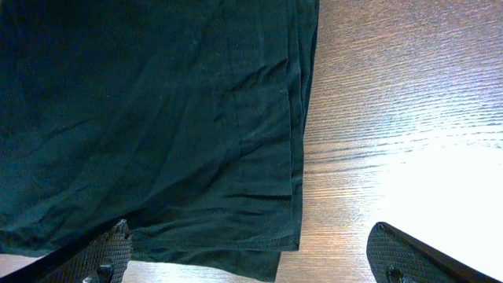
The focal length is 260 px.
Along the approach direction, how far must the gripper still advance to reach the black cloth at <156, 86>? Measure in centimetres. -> around 16.5cm
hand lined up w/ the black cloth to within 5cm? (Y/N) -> N
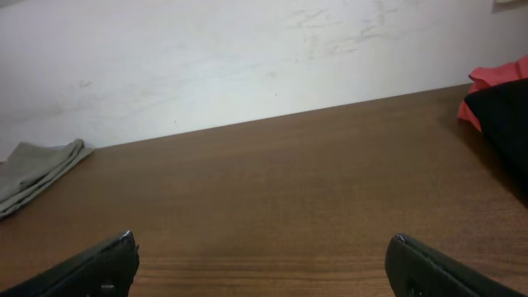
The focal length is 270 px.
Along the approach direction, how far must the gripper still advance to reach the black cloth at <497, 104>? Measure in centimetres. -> around 29.8cm
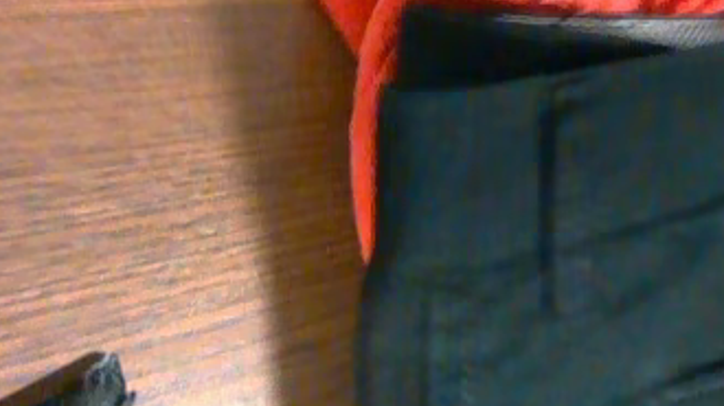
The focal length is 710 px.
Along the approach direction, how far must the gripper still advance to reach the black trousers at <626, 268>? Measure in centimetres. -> around 9.3cm
